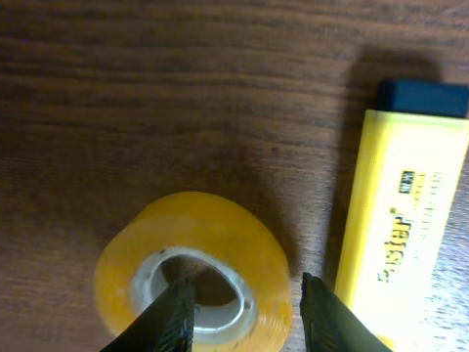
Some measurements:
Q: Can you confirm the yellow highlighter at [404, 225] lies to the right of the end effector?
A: Yep.
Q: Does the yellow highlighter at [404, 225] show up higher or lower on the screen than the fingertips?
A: Higher.
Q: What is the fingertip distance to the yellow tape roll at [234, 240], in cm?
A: 2.0
